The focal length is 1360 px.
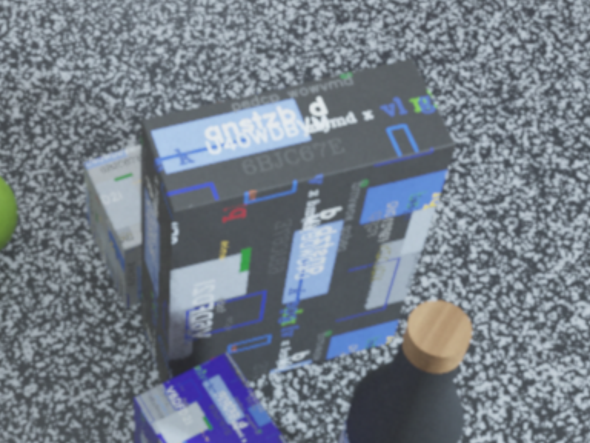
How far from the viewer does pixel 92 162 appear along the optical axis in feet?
2.86

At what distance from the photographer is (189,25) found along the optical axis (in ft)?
3.41

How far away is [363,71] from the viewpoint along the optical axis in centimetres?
74.3

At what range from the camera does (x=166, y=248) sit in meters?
0.73

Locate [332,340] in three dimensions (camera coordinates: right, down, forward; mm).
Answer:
(24, 76, 874)

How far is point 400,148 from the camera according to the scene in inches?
28.24

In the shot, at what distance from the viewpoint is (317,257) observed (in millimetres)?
775

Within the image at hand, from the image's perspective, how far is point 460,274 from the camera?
94.0 centimetres

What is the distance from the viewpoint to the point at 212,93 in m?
1.01

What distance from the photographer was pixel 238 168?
70.1 cm
